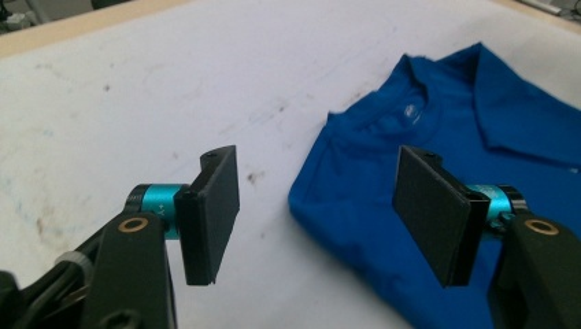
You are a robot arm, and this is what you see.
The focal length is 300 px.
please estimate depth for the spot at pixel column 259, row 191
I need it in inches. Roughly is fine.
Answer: The depth is 8 in.
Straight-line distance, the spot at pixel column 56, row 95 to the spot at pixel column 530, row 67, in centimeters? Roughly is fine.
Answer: Roughly 49 cm.
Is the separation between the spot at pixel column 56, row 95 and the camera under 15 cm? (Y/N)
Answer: N
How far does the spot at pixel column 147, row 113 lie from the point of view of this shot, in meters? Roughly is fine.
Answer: Around 0.24 m.
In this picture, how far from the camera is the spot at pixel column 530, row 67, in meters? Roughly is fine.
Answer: The spot at pixel column 530, row 67 sits about 0.34 m away.
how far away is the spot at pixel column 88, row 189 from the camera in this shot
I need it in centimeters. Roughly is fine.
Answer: I'd say 19 cm.
